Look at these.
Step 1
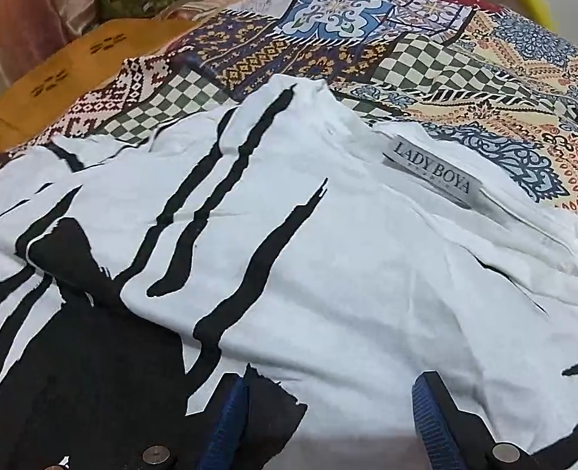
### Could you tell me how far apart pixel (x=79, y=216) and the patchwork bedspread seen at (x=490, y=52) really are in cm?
44.8 centimeters

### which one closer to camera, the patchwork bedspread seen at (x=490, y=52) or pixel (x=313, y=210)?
Pixel (x=313, y=210)

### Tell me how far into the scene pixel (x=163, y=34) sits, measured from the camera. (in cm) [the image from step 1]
56.7 centimeters

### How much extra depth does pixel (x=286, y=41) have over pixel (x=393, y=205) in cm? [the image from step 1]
28.0 centimeters

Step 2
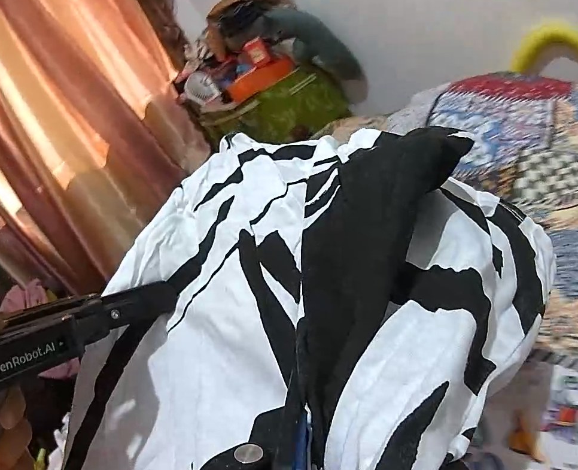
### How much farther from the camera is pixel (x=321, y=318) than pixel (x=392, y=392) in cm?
2.6 centimeters

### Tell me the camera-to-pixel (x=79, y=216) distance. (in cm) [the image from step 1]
16.1 centimeters

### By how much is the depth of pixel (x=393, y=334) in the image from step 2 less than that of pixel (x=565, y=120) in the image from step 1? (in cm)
12.5 centimeters

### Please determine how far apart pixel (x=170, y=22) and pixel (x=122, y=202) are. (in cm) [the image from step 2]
101.8 centimeters

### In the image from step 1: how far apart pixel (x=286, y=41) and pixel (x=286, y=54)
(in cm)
2.9 centimeters

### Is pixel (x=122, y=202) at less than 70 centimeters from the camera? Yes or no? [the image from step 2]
No

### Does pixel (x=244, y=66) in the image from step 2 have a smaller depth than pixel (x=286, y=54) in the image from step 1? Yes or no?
No

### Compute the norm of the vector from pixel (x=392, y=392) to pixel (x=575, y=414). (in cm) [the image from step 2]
17.2 centimeters

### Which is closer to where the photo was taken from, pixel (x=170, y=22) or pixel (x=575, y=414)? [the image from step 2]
Pixel (x=575, y=414)

